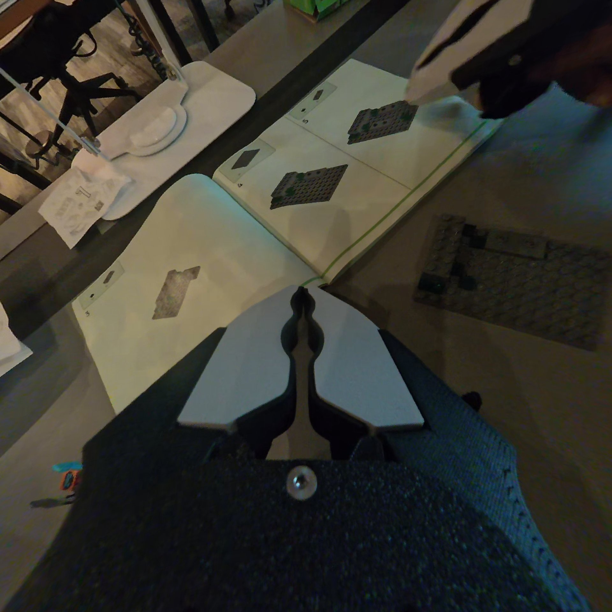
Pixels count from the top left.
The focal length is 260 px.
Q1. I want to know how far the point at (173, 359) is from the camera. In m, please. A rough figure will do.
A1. Its depth is about 0.20 metres.

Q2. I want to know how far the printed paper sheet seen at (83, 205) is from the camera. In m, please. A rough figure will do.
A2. Its depth is about 0.30 metres.

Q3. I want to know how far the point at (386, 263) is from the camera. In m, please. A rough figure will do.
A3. Its depth is about 0.19 metres.

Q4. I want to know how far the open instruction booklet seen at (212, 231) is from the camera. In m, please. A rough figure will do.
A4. Its depth is about 0.21 metres.

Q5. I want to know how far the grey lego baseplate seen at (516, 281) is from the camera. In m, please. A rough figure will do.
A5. Its depth is about 0.16 metres.

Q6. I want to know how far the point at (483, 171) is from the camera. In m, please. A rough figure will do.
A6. Its depth is about 0.20 metres.

